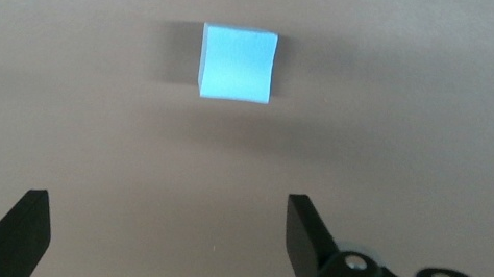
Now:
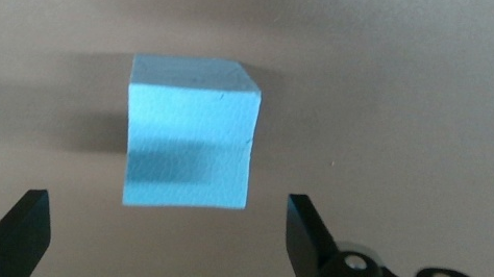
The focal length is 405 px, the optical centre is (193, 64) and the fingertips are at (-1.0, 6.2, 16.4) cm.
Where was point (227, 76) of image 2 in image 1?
[260, 31]
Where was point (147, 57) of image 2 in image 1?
[213, 22]
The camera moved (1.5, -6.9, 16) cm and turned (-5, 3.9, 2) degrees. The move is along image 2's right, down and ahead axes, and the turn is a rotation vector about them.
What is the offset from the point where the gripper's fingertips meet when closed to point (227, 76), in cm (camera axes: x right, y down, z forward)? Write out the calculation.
Same point in image 1: (260, 31)
Lens distortion: small
Without the rotation = (260, 31) rotated by (5, -3.9, -2) degrees = (231, -6)
Shift in y = -6 − 76 = -82 px
Pixels from centre = -6 − 64 = -70 px
Depth = (focal length × move down − pixels from centre × move ahead) / shift = (405 × (-6.9) − (-70) × 16) / (-82) = (-2794.5 − (-1120)) / (-82) = -1674.5 / (-82) = 20.4 cm
Right of the camera = (x − centre x) × depth / focal length = (227 − 193) × 20.4 / 405 = 1.7 cm
Down from the camera = (y − centre y) × depth / focal length = (76 − 64) × 20.4 / 405 = 0.6 cm
Offset = (right, down, depth) − fingertips = (1.7, 0.6, 20.4) − (-1.0, 6.2, 16.4) = (2.7, -5.6, 4.0) cm
Between the fingers? no
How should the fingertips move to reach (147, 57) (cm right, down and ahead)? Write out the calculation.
Same point in image 1: (213, 22)
Lens distortion: small
Without the rotation = (213, 22) rotated by (5, -3.9, -2) degrees = (183, -14)
Shift in y = -14 − 57 = -71 px
Pixels from centre = -14 − 64 = -78 px
Depth = (focal length × move down − pixels from centre × move ahead) / shift = (405 × (-6.9) − (-78) × 16) / (-71) = (-2794.5 − (-1248)) / (-71) = -1546.5 / (-71) = 21.8 cm
Right of the camera = (x − centre x) × depth / focal length = (147 − 193) × 21.8 / 405 = -2.5 cm
Down from the camera = (y − centre y) × depth / focal length = (57 − 64) × 21.8 / 405 = -0.4 cm
Offset = (right, down, depth) − fingertips = (-2.5, -0.4, 21.8) − (-1.0, 6.2, 16.4) = (-1.5, -6.6, 5.4) cm
Between the fingers? no
